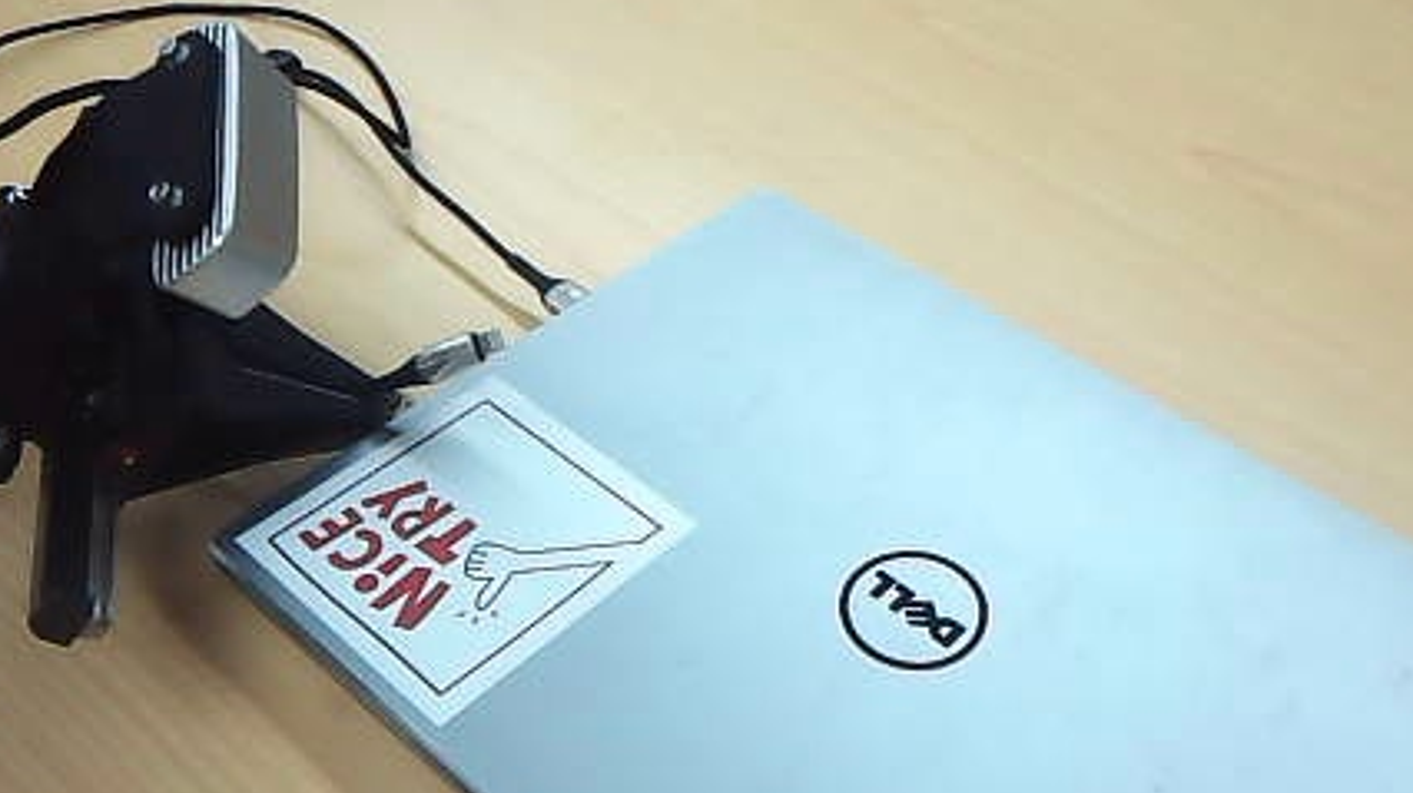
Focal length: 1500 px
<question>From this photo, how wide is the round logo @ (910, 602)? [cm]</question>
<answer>4.0 cm</answer>
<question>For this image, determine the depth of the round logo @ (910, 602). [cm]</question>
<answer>40.9 cm</answer>
